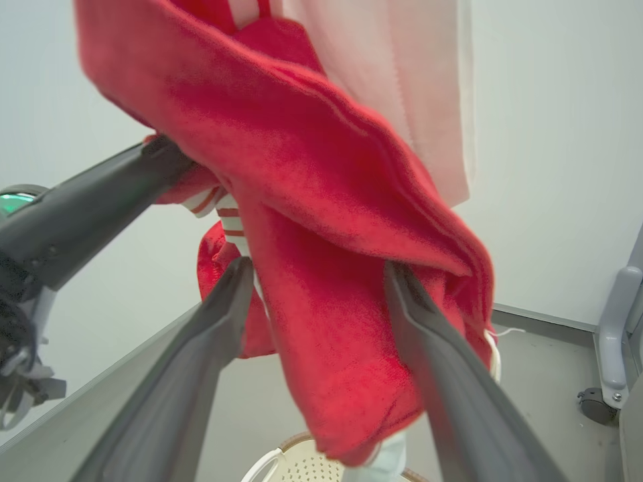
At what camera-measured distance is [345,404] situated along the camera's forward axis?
8.9cm

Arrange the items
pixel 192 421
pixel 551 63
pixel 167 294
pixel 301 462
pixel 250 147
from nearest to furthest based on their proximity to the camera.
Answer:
pixel 192 421, pixel 250 147, pixel 301 462, pixel 551 63, pixel 167 294

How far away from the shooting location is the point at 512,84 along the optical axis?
0.643 metres

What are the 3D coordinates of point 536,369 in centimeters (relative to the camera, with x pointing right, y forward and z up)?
(50.0, 74.3, -29.9)

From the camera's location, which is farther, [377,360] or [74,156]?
[74,156]

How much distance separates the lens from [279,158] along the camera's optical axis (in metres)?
0.091

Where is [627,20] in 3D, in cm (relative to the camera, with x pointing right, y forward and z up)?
(49.0, 52.7, 35.3)

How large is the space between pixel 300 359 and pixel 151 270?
82.2cm

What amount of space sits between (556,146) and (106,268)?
96.8cm

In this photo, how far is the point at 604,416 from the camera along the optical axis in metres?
0.602

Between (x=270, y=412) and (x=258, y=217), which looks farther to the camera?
(x=270, y=412)

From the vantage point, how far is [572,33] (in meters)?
0.570

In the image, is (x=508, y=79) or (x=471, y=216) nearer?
(x=508, y=79)

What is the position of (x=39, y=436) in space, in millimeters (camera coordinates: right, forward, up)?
(-628, 644, -435)

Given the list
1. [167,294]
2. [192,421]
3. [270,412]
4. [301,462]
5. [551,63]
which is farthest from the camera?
[167,294]

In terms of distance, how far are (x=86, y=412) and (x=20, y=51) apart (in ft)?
2.482

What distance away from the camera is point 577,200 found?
0.664m

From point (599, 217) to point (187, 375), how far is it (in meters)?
0.832

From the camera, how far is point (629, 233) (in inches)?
25.17

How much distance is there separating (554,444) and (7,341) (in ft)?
2.665

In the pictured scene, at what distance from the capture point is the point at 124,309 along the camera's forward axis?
2.472ft

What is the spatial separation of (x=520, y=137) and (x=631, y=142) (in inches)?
7.10

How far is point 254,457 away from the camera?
0.615 m
